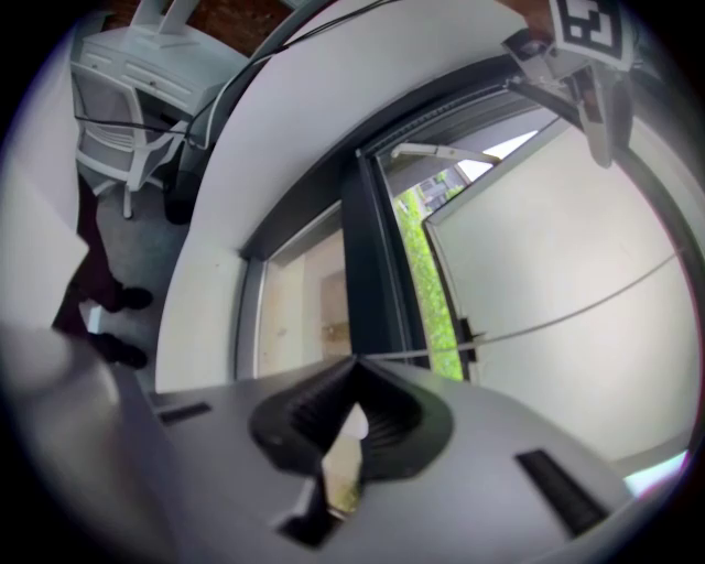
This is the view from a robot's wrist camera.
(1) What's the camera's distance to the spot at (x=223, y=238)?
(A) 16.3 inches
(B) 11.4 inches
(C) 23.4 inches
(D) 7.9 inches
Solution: (C)
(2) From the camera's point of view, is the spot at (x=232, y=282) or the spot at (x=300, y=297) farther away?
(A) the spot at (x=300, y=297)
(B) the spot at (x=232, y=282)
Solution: (A)
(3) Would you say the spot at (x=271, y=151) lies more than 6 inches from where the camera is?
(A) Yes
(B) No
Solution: (A)
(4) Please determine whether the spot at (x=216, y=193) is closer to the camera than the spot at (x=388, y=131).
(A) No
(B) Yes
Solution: (A)
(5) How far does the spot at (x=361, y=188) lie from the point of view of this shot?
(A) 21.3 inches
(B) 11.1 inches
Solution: (B)
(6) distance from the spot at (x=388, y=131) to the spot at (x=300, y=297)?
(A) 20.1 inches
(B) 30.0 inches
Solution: (B)
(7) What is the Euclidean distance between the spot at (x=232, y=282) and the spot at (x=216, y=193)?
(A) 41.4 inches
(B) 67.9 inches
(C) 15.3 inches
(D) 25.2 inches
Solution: (C)
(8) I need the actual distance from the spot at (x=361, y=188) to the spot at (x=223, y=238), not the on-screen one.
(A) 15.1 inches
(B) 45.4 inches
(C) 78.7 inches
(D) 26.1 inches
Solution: (D)
